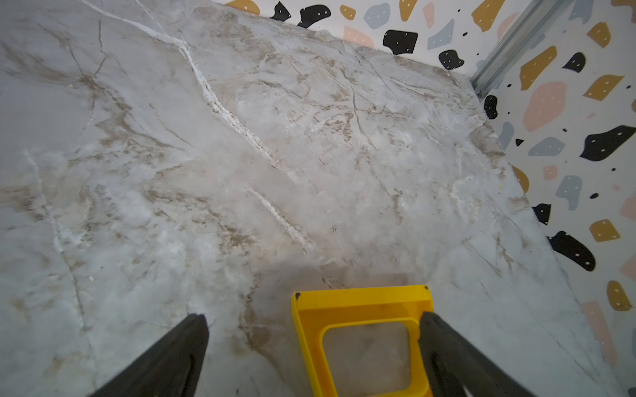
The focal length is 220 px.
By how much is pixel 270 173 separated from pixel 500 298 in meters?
0.214

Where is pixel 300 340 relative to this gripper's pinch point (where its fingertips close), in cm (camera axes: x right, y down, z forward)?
(-0.8, 2.9, 3.7)

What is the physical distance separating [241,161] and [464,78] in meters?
0.392

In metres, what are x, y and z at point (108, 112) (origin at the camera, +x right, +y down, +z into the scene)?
(-0.174, -0.067, 0.189)

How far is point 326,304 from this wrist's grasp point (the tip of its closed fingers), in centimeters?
4.4

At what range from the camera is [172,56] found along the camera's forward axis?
0.789 ft

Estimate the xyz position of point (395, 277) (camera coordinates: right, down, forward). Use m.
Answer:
(0.063, 0.058, 0.172)

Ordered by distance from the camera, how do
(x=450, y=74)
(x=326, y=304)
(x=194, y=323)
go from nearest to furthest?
1. (x=194, y=323)
2. (x=326, y=304)
3. (x=450, y=74)

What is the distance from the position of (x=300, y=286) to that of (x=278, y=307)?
0.019 m

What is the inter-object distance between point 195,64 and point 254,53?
7.1cm

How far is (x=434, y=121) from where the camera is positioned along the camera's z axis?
28.7 cm

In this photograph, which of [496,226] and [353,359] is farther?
[496,226]

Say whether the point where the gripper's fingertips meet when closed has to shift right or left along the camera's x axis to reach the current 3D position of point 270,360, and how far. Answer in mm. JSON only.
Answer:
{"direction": "left", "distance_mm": 25}

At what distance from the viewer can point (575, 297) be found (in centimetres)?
19.9

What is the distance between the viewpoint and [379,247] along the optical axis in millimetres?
181

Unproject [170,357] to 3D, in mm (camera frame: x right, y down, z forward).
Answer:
(-46, 49, 72)

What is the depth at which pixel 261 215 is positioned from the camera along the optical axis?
0.173 metres

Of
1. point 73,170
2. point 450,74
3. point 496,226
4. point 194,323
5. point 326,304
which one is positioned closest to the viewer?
point 194,323

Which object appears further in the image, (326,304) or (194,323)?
(326,304)

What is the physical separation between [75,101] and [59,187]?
82 mm

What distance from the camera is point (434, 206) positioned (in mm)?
216

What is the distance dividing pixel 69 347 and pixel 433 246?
246mm

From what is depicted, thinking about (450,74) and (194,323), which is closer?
(194,323)

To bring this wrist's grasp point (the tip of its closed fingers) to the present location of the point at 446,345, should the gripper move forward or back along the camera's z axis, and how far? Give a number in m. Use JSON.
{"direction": "back", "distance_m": 0.019}

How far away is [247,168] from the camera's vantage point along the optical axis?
192 millimetres

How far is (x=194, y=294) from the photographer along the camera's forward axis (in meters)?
0.138

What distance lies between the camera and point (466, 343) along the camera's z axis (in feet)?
0.240
